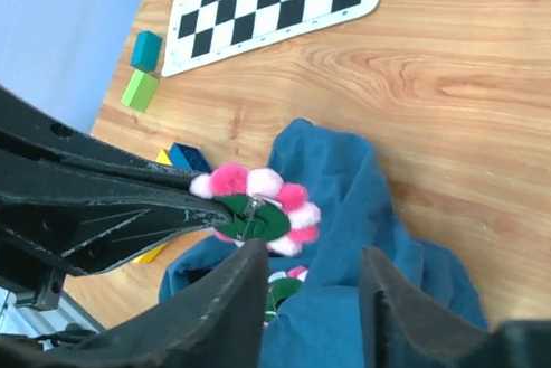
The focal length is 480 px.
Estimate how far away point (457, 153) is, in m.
0.375
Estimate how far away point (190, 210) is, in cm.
22.0
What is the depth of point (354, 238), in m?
0.317
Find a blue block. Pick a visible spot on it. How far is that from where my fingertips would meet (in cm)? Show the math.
Where the fingertips would meet: pixel (311, 251), depth ~ 14.9 cm
Blue block: pixel (145, 53), depth ~ 65.3 cm
Forward = object depth - fingertip depth = 65.3 - 14.9 = 50.4 cm
Right of the fingertips ~ -24.6 cm
Down from the fingertips ~ -20.9 cm
Distance = sqrt(forward**2 + right**2 + down**2) = sqrt(50.4**2 + (-24.6)**2 + (-20.9)**2) = 59.9 cm
